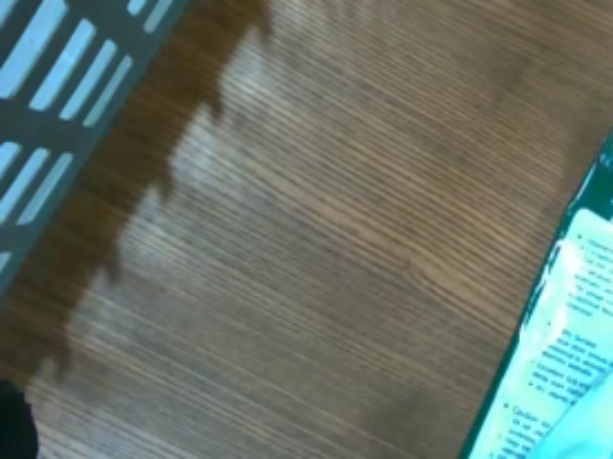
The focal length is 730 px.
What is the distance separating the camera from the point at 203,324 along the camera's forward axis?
11.27 inches

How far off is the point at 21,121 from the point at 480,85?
0.166 m

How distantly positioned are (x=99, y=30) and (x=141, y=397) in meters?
0.145

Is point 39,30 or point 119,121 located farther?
point 119,121

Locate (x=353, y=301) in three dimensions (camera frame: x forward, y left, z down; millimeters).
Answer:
(280, -19, 27)

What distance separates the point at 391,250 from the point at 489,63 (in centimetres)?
8.4

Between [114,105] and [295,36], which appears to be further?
[295,36]

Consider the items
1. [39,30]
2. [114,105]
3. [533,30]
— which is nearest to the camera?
[39,30]

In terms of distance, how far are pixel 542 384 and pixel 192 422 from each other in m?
0.131

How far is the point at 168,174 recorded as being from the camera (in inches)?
11.37

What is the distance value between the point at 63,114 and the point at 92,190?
8.1cm

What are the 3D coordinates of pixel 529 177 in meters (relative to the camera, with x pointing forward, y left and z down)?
(0.274, -0.087, -0.020)

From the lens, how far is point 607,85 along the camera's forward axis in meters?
0.271

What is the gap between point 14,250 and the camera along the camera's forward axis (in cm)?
24.6

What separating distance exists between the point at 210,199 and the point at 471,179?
10.1cm

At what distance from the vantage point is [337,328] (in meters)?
0.281

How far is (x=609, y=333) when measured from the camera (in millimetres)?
256

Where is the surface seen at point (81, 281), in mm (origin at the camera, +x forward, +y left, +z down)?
(291, 83, 19)

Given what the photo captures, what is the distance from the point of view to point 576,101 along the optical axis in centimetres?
27.2

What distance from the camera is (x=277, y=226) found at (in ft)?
0.931

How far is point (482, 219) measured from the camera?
0.275 m

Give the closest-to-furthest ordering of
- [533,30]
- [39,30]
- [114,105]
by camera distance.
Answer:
[39,30], [114,105], [533,30]

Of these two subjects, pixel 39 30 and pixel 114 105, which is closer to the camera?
pixel 39 30
